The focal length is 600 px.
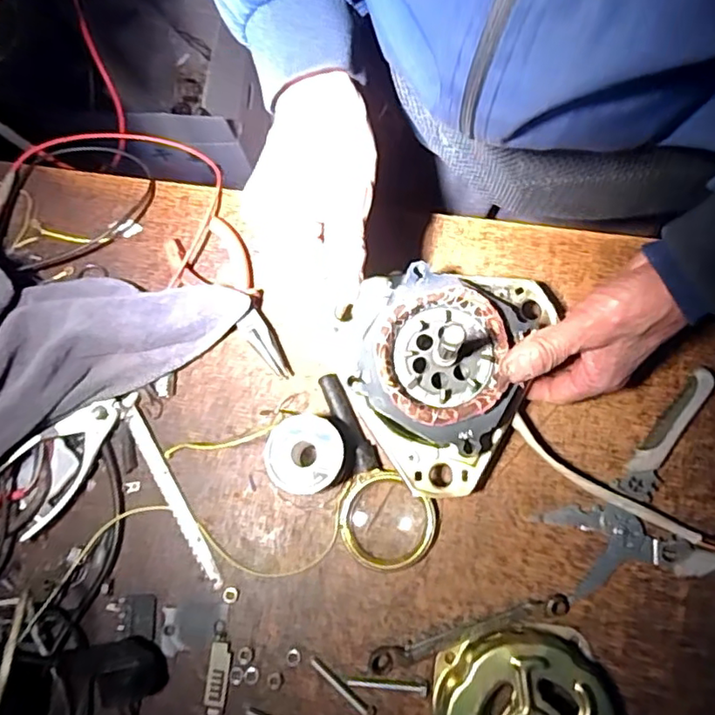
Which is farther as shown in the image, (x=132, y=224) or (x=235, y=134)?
(x=235, y=134)

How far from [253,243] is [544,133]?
0.974 feet

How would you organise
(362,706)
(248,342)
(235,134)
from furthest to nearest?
1. (235,134)
2. (248,342)
3. (362,706)

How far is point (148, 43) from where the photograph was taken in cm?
122.9

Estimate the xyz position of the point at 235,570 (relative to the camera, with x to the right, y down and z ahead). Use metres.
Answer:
(-0.086, 0.152, 0.447)

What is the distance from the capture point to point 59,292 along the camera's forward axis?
473 mm

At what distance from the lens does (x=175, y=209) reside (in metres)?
0.512

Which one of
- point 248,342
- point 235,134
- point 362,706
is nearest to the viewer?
point 362,706

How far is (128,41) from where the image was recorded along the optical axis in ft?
3.899

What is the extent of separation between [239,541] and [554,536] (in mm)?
232

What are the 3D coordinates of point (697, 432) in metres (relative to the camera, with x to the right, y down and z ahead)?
(0.266, 0.058, 0.446)

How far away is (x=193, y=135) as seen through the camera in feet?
3.574

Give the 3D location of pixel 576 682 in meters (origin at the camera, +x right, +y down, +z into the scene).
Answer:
(0.143, 0.210, 0.387)

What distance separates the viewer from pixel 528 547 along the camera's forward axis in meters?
0.439

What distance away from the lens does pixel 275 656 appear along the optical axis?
433mm

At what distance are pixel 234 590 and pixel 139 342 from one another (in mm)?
195

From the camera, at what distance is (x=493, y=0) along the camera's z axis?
22.6 cm

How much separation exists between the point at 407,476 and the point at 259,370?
0.144 metres

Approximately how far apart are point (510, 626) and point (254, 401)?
0.248 m

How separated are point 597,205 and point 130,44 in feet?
3.749

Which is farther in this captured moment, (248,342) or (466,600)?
(248,342)

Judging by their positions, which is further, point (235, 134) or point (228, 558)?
point (235, 134)

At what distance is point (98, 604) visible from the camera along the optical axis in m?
0.447
